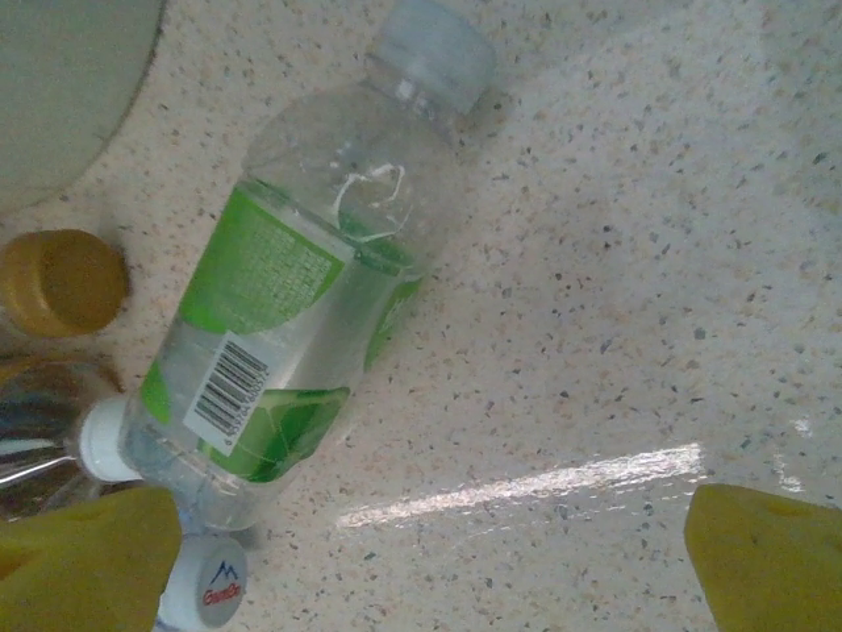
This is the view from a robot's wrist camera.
Give the 3D coordinates of the green-labelled bottle relative to the camera origin, in inches, with the axis convention x right, y down, z forward. -> (-1.4, -0.1, 5.2)
